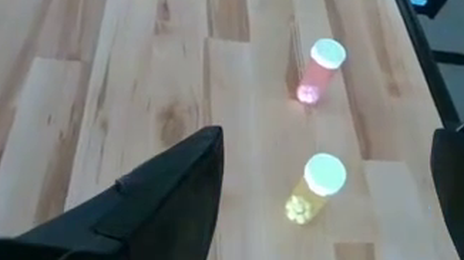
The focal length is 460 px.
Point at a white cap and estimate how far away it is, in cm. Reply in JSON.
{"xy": [325, 168], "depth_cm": 29.9}
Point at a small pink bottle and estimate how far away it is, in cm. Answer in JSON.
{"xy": [328, 51], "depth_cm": 37.1}
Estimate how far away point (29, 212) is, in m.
0.287
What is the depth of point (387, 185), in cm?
37.9
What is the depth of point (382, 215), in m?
0.359
